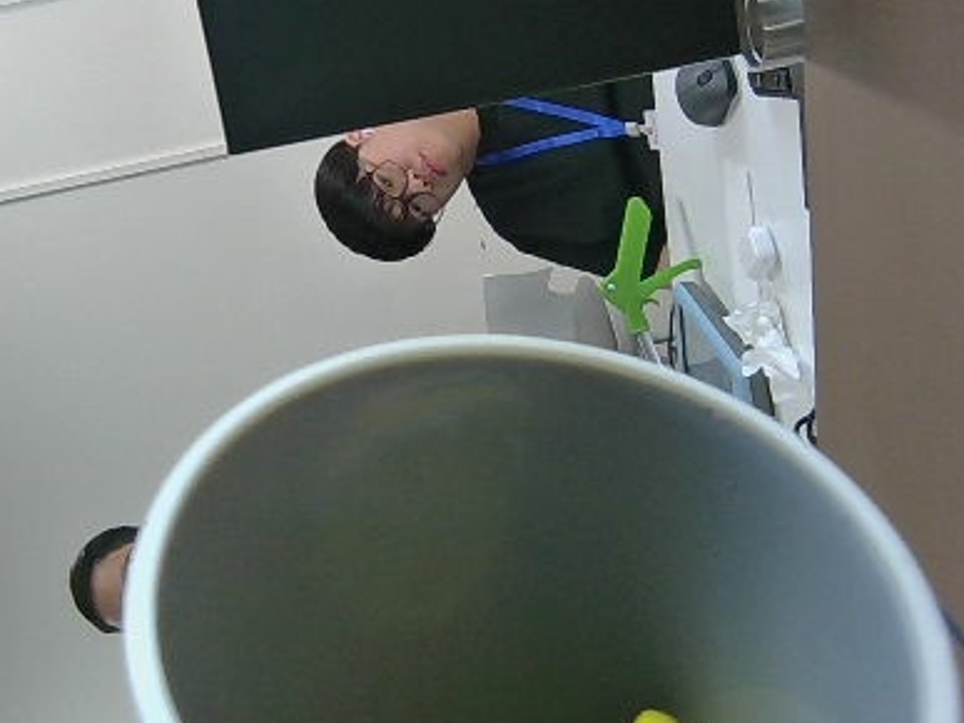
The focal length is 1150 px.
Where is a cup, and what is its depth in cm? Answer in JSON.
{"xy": [424, 569], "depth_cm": 16.2}
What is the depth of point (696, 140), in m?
1.28
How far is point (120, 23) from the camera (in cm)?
256.7
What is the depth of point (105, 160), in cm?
267.3
